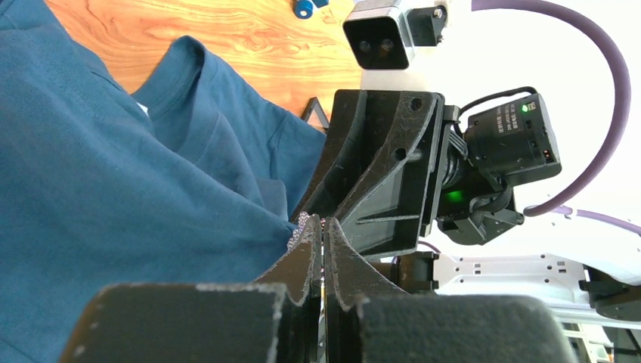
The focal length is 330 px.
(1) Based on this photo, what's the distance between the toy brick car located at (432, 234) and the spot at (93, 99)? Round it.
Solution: toy brick car not visible
(2) Can you measure the spot at (397, 258) to the spot at (394, 79)? Round it.
Solution: 0.42 m
(3) Report the point-to-point distance between the spot at (327, 63) and the spot at (299, 218). Round it.
Solution: 0.45 m
(4) Which is the far one, the cloth located at (113, 189) or the spot at (306, 147)?
Solution: the spot at (306, 147)
